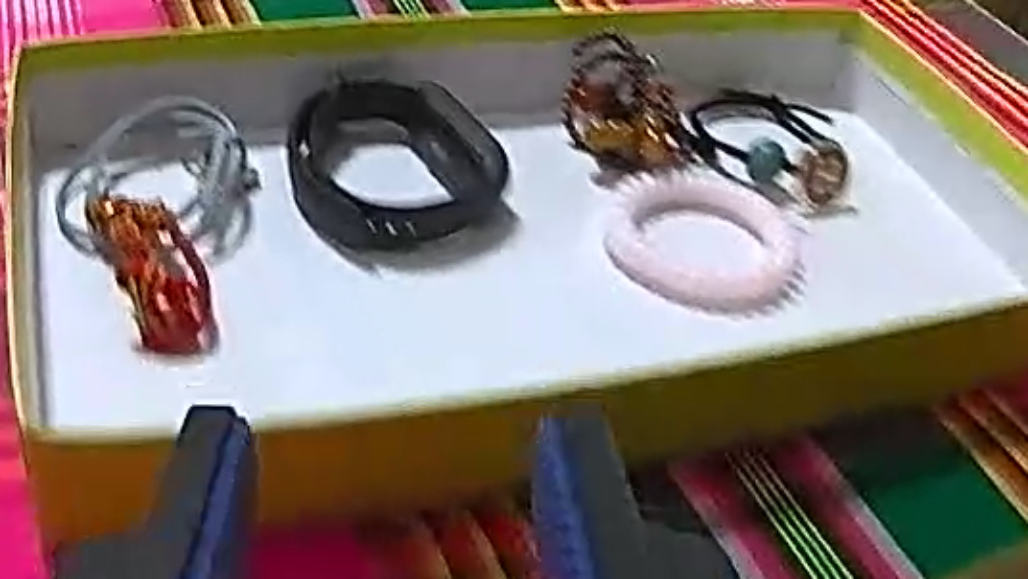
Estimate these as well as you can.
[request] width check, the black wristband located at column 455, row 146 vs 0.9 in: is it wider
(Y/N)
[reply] Y
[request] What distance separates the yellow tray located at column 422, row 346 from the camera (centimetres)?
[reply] The depth is 27.6 cm.
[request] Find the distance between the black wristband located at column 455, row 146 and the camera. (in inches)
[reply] It's roughly 12.9 in from the lens.
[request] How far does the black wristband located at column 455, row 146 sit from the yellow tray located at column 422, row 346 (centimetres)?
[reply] 7.1 cm
